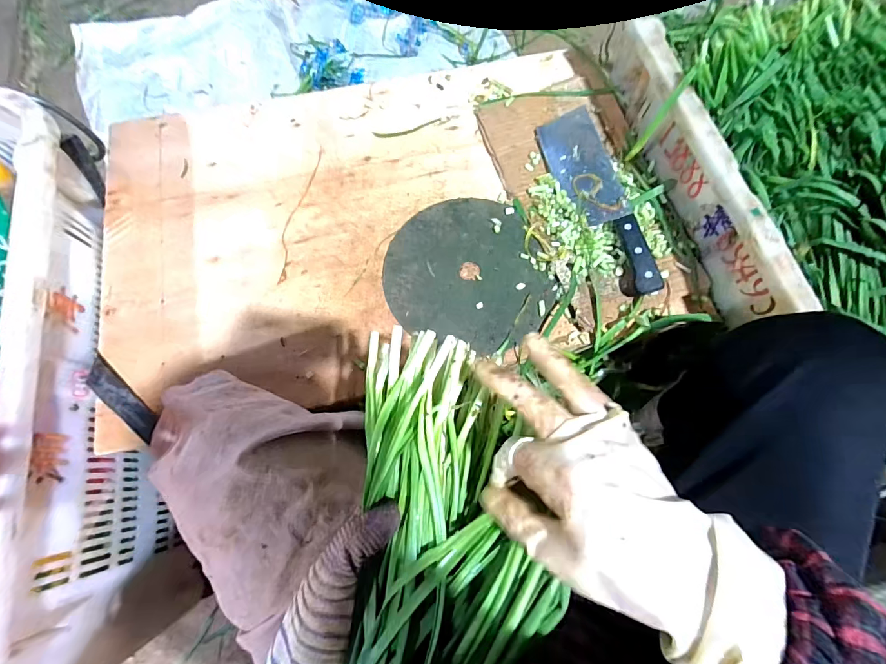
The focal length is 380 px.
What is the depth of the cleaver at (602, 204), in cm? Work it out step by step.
Edge pixels: (557, 117), (642, 295)
Real span ≈ 25.1 cm
Span in pixels = √((642 - 557)² + (295 - 117)²) = 197 px
Depth = focal length · real span / span in pixels = 380 · 25.1 / 197 = 48.4 cm
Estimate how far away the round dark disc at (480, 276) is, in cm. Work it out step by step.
Edge pixels: (381, 280), (553, 280)
Real span ≈ 21.4 cm
Span in pixels = 553 - 381 = 172 px
Depth = focal length · real span / span in pixels = 380 · 21.4 / 172 = 47.3 cm
